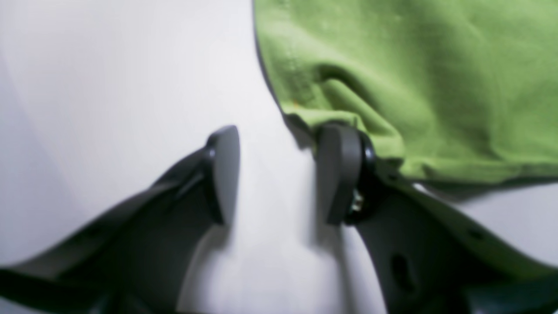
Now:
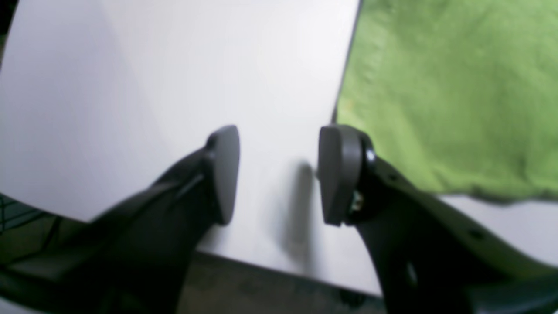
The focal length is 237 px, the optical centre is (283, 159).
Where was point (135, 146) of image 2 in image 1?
[32, 195]
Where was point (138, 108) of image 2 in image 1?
[29, 152]
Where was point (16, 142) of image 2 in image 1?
out of view
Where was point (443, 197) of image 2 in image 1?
hidden
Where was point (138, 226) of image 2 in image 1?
on the gripper
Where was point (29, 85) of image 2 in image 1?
out of view
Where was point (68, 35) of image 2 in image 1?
out of view
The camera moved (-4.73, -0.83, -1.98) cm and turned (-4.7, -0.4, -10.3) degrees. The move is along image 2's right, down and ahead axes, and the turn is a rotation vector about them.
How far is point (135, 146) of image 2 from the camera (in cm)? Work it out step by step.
Same point in image 1: (32, 195)
Lens distortion: too large to triangulate
Depth ≈ 15.5 cm
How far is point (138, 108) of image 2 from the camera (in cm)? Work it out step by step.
Same point in image 1: (29, 152)
Lens distortion: too large to triangulate
Depth ≈ 15.2 cm
